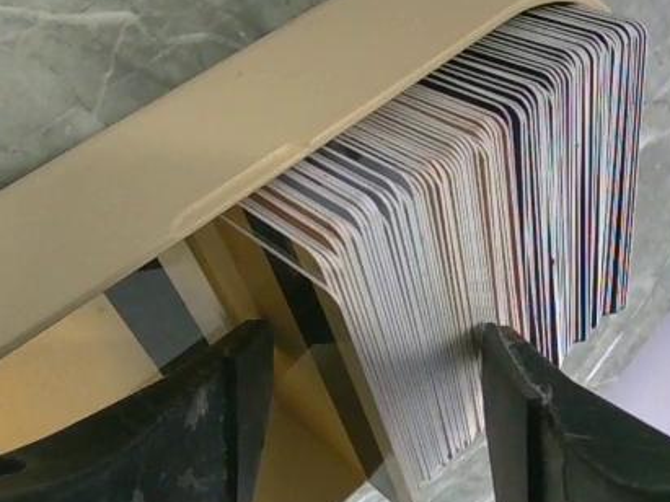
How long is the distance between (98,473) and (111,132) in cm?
7.3

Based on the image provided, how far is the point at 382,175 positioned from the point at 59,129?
0.204 ft

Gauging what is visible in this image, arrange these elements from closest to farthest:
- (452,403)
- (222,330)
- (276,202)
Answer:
(276,202) < (452,403) < (222,330)

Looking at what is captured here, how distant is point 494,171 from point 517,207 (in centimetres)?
1.2

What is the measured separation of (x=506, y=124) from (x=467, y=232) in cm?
2.0

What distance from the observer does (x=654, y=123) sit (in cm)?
26.9

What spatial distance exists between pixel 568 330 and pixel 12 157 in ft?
0.40

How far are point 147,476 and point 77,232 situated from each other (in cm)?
4.6

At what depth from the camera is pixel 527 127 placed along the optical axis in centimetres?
12.3

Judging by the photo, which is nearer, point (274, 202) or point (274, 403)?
point (274, 202)

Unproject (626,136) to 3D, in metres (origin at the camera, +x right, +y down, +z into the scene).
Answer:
(0.062, -0.024, 0.144)

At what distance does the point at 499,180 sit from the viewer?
0.410 ft

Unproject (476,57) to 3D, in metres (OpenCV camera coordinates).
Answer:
(0.027, -0.036, 0.131)

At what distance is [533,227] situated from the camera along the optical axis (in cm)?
13.8

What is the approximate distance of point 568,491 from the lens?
68 millimetres

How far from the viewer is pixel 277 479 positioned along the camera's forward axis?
0.565ft

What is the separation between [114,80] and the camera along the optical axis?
0.14 meters

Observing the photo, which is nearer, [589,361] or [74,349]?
[74,349]

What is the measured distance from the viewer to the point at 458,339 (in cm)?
13.9

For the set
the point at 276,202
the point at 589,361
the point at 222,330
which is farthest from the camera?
the point at 589,361

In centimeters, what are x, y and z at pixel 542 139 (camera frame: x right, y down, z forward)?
(3.8, -2.1, 12.7)

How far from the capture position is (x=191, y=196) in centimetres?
11.1
